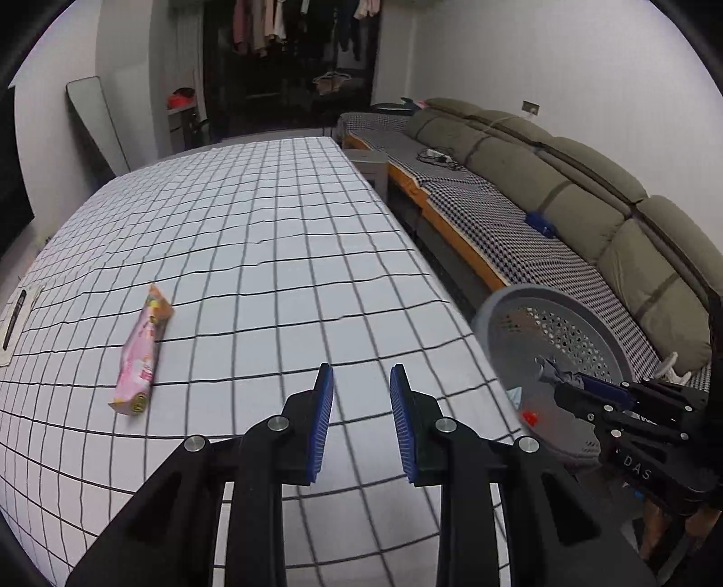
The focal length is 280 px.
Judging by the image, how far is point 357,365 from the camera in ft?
0.70

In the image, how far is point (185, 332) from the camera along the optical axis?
21.9 cm

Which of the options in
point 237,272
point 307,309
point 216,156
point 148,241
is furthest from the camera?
point 216,156

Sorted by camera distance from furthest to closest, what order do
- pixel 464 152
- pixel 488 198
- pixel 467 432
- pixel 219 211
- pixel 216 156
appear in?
pixel 464 152 > pixel 488 198 > pixel 216 156 > pixel 219 211 > pixel 467 432

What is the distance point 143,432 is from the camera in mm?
146

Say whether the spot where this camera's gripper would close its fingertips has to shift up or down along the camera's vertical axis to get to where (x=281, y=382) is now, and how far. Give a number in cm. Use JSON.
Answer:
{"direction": "down", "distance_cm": 2.6}

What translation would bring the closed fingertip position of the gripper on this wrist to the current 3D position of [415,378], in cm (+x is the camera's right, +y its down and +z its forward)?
(4.2, 2.4, 7.7)

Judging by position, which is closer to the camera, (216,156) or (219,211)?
(219,211)

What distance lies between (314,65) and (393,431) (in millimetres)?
3752

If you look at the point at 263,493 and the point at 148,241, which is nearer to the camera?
the point at 263,493

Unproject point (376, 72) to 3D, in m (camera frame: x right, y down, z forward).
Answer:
(0.188, -2.962, 2.670)

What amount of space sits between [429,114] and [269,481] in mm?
2874

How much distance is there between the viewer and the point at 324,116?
9.742 ft

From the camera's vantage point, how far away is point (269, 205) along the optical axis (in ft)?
1.31

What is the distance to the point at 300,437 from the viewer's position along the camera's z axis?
0.07 meters

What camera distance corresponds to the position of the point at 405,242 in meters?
0.34

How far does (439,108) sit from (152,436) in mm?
2901

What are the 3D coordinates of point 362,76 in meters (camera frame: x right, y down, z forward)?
(0.007, -2.922, 2.701)

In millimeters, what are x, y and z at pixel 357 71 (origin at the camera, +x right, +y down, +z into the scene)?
(-57, -2955, 2631)

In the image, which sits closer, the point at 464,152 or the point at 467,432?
the point at 467,432

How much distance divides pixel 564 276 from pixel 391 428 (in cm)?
101.4

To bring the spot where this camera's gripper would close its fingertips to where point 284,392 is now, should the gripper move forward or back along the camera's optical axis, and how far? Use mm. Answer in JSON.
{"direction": "forward", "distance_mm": 60}

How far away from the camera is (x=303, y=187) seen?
0.46m

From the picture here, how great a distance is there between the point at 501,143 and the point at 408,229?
2.906 feet

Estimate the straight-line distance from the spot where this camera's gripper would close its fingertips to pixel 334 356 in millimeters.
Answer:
89

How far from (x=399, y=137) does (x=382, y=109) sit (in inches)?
18.68

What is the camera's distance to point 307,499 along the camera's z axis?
137 mm
